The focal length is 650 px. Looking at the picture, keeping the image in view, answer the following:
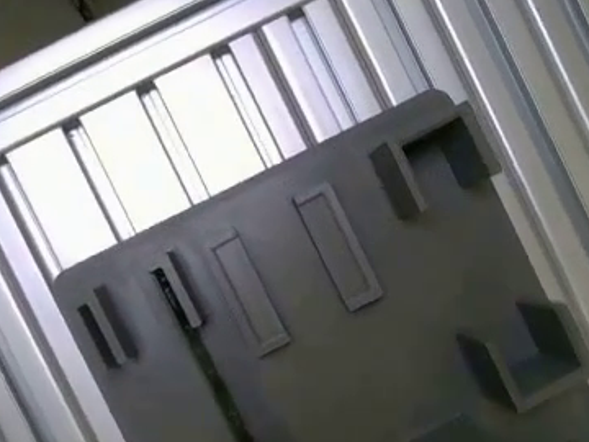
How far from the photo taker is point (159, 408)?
0.29 metres

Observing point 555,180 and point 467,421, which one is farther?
point 555,180

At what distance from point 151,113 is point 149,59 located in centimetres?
2.5

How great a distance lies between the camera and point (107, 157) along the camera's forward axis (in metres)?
0.30

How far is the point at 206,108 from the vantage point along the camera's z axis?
31.1 cm

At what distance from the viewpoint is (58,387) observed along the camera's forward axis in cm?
29.5

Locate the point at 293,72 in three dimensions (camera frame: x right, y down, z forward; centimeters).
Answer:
(-0.1, -7.0, 31.5)

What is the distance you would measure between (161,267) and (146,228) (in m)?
0.04

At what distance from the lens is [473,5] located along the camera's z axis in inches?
13.11

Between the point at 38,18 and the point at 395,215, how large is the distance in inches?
42.51

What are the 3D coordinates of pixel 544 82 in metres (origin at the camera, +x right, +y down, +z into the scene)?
(0.119, -0.066, 0.326)

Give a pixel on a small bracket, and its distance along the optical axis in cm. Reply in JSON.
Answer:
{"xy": [177, 293], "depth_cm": 27.3}

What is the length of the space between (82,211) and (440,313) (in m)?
0.18

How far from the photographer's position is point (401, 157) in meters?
0.27

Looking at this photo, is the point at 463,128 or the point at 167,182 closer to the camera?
the point at 463,128

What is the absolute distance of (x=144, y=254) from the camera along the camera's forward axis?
0.30 metres

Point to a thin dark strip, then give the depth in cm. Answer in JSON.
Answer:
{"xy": [208, 375], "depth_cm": 29.4}

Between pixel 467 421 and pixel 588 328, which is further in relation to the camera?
pixel 588 328

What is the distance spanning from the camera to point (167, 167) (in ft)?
1.01
